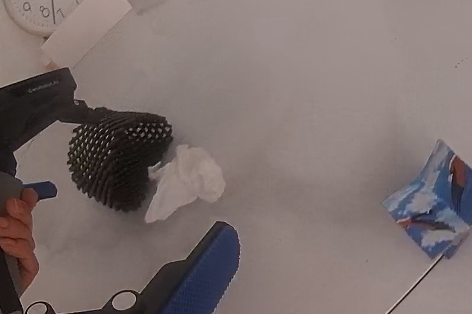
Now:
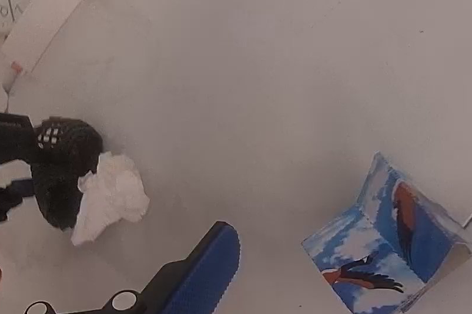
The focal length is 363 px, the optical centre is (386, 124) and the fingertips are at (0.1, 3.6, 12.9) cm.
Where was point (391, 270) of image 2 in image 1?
[446, 218]
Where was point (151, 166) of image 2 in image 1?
[225, 157]
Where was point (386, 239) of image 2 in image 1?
[442, 198]
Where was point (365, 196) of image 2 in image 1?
[427, 170]
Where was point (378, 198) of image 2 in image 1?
[437, 169]
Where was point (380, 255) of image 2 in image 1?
[438, 209]
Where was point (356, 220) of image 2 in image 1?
[420, 187]
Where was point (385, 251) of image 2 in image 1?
[441, 206]
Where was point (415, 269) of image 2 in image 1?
[463, 217]
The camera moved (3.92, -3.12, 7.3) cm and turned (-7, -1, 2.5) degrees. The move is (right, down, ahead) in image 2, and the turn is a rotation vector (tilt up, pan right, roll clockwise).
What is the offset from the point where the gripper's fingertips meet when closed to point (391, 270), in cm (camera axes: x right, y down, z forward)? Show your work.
Same point in image 1: (446, 218)
Lens distortion: small
With the camera's turn undone = (446, 218) rotated by (7, 1, -2.5) degrees = (454, 169)
Parallax in y = 169 - 270 = -101 px
Pixels from centre = 169 - 124 = 45 px
Depth = (focal length * move down - pixels from centre * move ahead) / parallax = (363 * (-3.12) - 45 * 7.3) / (-101) = (-1132.56 - 328.5) / (-101) = -1461.06 / (-101) = 14.5 cm
Right of the camera ~ 0.2 cm
Down from the camera ~ 6.2 cm
From the fingertips = (right, down, depth) - fingertips = (0.2, 6.2, 14.5) - (0.1, 3.6, 12.9) = (0.1, 2.6, 1.6) cm
Between the fingers? no
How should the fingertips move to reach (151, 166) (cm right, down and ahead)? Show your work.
Same point in image 1: (225, 157)
Lens distortion: too large to triangulate
Estimated depth ~ 23.0 cm
Right of the camera ~ -17.7 cm
Down from the camera ~ 3.2 cm
From the fingertips = (right, down, depth) - fingertips = (-17.7, 3.2, 23.0) - (0.1, 3.6, 12.9) = (-17.8, -0.4, 10.1) cm
Between the fingers? no
